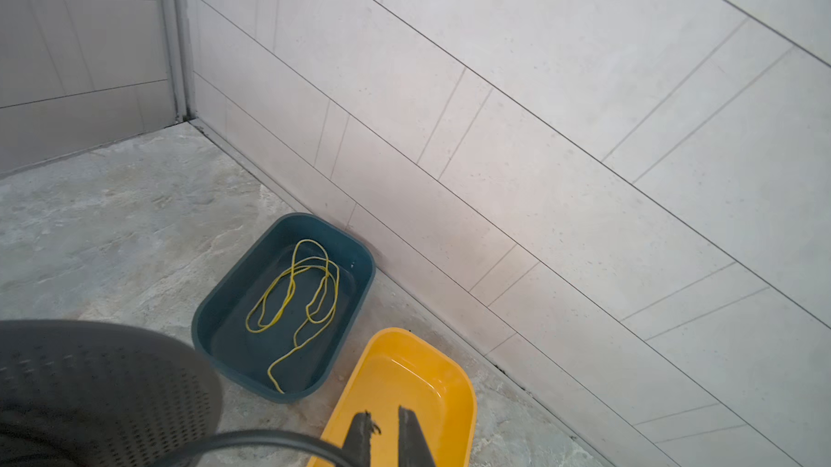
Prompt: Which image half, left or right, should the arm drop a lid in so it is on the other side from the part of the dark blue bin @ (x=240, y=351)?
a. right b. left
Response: a. right

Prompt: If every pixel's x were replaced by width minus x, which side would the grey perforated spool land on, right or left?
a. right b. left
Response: a. right

